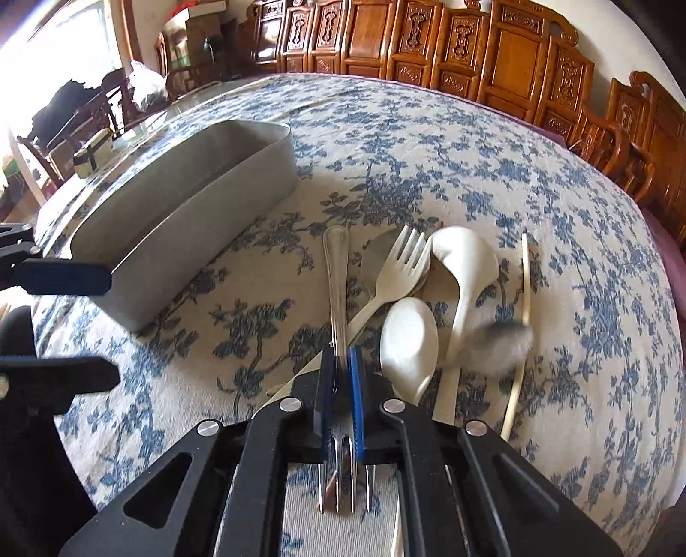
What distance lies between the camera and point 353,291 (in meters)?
0.164

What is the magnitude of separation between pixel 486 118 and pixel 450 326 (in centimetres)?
47.1

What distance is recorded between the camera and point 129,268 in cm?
11.8

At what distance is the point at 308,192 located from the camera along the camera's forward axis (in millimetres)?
223

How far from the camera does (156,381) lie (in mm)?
129

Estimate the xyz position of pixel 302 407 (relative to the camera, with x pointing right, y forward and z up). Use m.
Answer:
(-0.012, 0.077, -0.037)

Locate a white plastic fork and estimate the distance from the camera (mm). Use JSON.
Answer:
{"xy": [397, 274], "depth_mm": 161}

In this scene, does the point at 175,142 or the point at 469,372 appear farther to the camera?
the point at 175,142

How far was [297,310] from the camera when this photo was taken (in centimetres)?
15.7

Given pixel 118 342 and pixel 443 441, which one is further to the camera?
pixel 118 342

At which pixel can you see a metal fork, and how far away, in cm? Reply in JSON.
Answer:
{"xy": [338, 274], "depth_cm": 16.8}

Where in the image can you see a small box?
(92,151)

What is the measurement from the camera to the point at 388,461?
6.7 cm

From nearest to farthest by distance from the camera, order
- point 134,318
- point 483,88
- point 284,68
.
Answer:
point 134,318, point 483,88, point 284,68

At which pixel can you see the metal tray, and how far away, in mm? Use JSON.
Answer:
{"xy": [193, 222], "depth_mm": 149}

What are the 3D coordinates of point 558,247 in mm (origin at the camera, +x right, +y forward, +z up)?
(204, 185, 39)

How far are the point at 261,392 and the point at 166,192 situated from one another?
22.6 cm

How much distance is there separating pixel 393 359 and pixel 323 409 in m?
0.053

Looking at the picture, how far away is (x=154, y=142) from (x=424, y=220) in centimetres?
52.7

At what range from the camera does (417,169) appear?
0.243 metres

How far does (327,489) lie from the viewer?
10.0 centimetres
